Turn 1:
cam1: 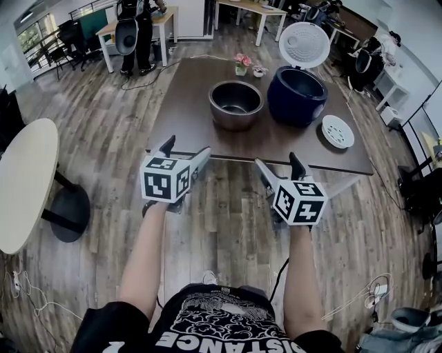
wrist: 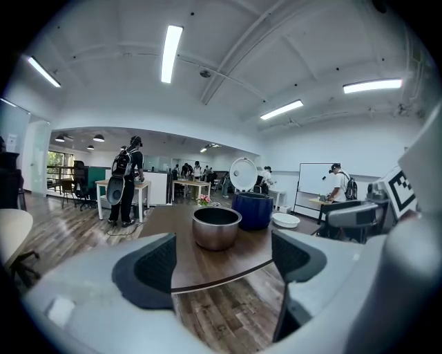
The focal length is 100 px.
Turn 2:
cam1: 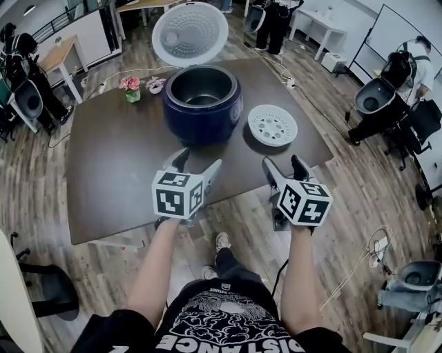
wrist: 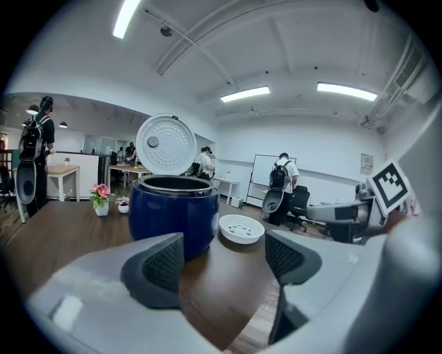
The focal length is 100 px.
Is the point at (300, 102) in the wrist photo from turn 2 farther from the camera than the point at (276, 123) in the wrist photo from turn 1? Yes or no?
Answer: No.
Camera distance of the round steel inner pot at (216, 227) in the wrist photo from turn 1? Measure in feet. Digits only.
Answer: 1.1
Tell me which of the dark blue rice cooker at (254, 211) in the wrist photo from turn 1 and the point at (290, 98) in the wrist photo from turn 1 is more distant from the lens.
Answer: point at (290, 98) in the wrist photo from turn 1
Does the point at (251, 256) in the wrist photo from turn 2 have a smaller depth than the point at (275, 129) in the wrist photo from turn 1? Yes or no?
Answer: Yes.
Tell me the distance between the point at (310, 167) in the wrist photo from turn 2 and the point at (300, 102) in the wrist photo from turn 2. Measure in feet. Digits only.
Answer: 5.9
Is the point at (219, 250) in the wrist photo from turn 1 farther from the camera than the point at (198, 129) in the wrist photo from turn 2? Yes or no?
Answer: No.
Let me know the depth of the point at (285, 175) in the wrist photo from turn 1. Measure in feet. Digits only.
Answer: 11.2
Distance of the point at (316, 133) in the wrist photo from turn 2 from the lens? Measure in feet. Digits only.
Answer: 7.2
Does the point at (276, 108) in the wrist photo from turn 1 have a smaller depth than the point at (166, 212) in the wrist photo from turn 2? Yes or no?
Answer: No.
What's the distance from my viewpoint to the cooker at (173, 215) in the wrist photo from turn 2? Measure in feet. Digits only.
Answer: 0.7
